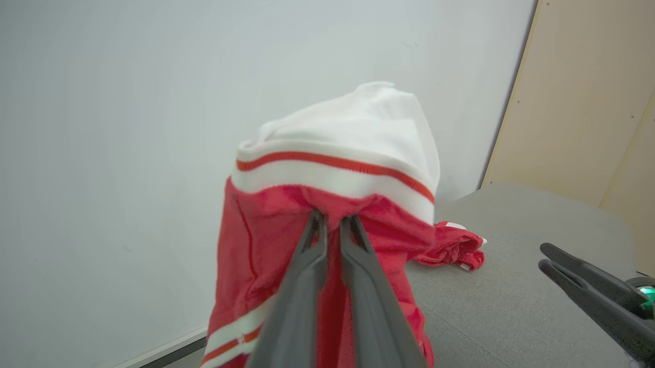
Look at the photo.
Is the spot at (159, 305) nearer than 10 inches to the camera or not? No
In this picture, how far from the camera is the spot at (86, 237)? Approximately 17.1 inches
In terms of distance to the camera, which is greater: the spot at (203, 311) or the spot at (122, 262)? The spot at (203, 311)
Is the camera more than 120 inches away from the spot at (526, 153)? No
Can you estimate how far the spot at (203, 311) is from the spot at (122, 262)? Approximately 9.9 inches
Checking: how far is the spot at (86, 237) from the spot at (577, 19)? Approximately 74.0 inches
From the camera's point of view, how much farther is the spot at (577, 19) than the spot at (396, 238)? Approximately 36.4 inches
